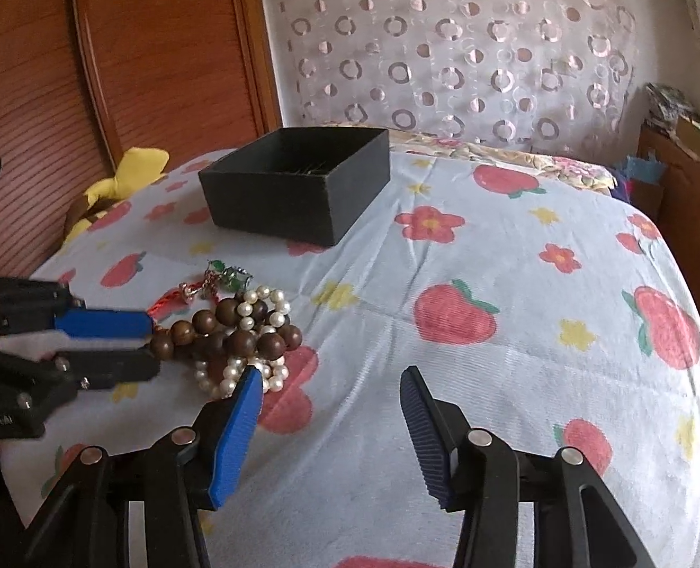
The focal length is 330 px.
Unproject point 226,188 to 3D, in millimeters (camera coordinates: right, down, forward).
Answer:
(-99, -78, 242)

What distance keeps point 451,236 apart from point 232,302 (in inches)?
6.45

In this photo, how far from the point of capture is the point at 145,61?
68.0cm

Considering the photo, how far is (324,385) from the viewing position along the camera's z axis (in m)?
0.15

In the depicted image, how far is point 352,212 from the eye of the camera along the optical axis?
0.25 meters

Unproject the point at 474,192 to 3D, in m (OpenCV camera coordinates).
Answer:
(0.122, -0.089, 0.293)

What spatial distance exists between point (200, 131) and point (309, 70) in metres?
1.32

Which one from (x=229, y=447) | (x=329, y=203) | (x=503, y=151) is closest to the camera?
(x=229, y=447)

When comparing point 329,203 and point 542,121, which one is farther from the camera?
point 542,121

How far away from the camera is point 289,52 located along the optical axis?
183.6cm

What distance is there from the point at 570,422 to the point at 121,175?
851 millimetres

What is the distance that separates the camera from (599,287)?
181 mm

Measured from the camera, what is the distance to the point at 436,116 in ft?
5.99

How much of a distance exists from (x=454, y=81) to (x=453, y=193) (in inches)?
72.56

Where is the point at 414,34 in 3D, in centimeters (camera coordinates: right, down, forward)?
(41.3, -150.1, 151.1)

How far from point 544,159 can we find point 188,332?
1369mm

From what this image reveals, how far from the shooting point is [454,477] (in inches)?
2.61

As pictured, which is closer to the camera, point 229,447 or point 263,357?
point 229,447

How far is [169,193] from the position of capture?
38.0 cm

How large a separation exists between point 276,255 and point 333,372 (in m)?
0.11

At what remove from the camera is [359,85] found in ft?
6.13

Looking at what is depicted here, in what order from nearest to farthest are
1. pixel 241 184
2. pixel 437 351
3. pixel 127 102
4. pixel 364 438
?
pixel 364 438, pixel 437 351, pixel 241 184, pixel 127 102

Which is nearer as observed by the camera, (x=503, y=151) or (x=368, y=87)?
(x=503, y=151)
